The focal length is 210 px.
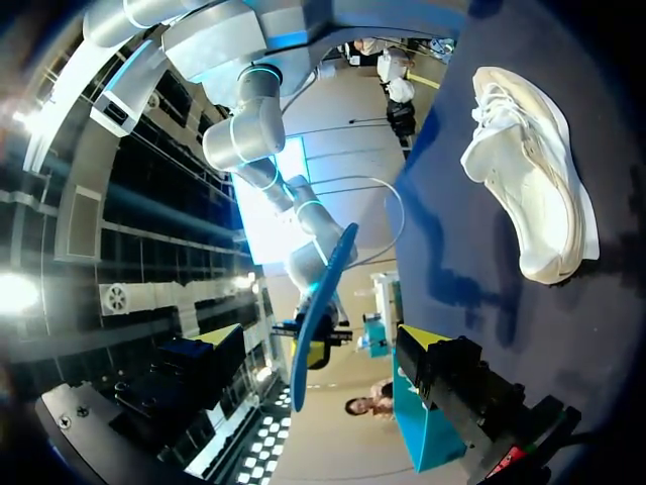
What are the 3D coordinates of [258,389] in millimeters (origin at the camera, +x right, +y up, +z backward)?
(-1920, -4384, -5345)

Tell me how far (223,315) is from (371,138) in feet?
16.639

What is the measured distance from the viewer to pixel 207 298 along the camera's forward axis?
4482 millimetres

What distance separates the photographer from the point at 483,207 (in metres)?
0.314

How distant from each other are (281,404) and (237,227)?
18.050ft

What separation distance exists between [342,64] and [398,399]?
3302mm

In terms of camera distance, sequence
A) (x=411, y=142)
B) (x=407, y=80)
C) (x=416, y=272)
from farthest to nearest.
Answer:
(x=411, y=142) > (x=407, y=80) > (x=416, y=272)

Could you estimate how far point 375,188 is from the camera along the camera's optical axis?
219.0 centimetres

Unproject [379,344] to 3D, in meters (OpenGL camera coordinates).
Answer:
(0.523, -0.871, -1.742)

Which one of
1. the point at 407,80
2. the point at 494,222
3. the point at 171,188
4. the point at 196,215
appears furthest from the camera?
the point at 196,215

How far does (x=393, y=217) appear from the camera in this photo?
38.39 inches

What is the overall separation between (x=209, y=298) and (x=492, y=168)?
212.51 inches

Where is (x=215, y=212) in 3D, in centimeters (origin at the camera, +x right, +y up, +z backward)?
(-276.0, 90.9, -505.9)

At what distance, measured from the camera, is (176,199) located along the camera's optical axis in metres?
3.834

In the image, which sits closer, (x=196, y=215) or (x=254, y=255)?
(x=254, y=255)

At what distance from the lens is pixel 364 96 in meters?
2.139

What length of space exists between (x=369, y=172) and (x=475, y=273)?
204.9 centimetres

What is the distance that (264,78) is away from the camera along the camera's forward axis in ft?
1.361

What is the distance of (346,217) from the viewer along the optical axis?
2258 millimetres

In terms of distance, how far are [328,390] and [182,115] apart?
21.344ft

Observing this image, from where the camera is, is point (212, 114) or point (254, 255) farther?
point (212, 114)

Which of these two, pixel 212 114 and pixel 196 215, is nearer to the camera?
pixel 196 215

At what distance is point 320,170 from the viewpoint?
7.427 ft
